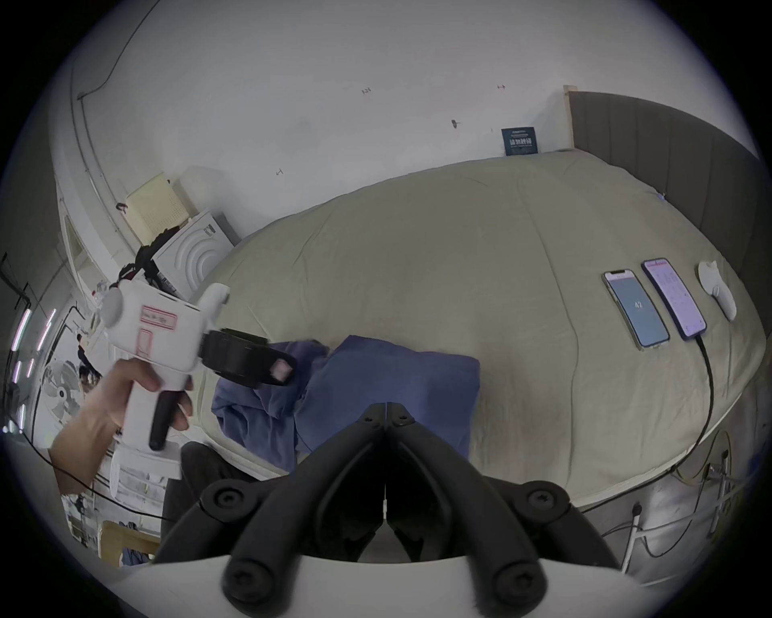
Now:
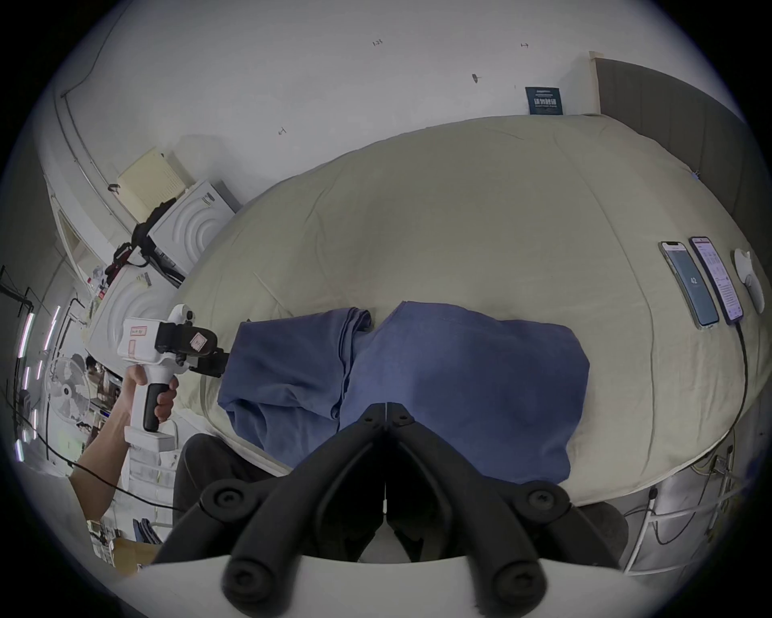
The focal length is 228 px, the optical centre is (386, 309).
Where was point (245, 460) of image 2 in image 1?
[231, 465]
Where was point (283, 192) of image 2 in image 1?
[278, 232]
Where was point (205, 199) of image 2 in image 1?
[206, 230]
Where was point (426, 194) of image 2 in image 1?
[391, 244]
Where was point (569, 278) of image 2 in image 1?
[496, 315]
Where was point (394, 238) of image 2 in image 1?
[360, 284]
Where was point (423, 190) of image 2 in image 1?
[390, 240]
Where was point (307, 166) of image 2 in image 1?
[301, 206]
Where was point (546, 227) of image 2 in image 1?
[485, 271]
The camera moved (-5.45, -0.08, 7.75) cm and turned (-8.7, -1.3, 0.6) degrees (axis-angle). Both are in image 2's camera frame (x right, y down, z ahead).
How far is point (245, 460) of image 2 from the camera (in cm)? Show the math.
Same point in image 1: (231, 465)
Lens distortion: too large to triangulate
Estimated depth ≈ 30.0 cm
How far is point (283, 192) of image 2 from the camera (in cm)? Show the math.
Same point in image 1: (278, 232)
Lens distortion: too large to triangulate
Estimated depth ≈ 85.1 cm
